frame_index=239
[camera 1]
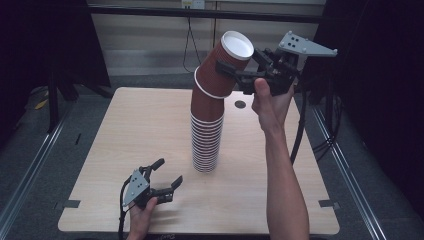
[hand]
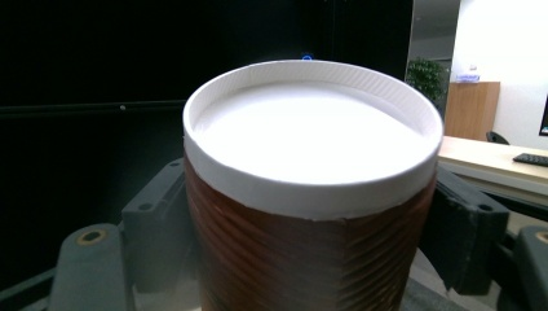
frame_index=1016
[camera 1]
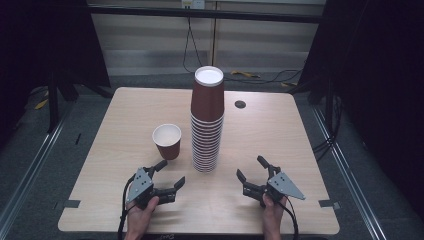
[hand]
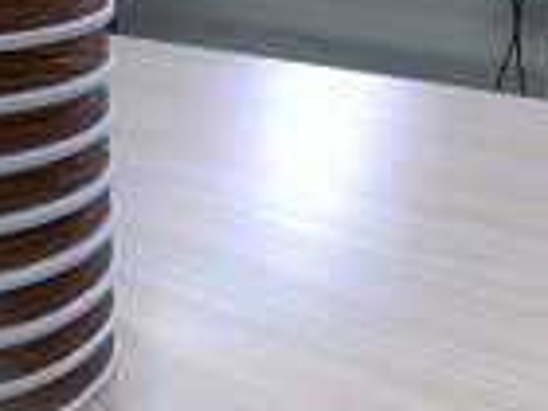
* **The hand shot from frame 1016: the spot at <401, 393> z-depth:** 0.8 ft
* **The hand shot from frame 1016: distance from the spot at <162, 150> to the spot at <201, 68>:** 0.5 ft
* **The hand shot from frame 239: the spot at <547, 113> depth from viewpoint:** 4.3 ft
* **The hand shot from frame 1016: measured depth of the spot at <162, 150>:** 1.3 ft
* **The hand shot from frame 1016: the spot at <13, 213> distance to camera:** 0.6 ft
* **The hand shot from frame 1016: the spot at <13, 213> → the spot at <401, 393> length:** 0.4 ft
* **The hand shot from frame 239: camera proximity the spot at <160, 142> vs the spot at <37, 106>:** the spot at <37, 106>
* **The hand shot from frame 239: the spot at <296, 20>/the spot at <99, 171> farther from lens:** the spot at <296, 20>
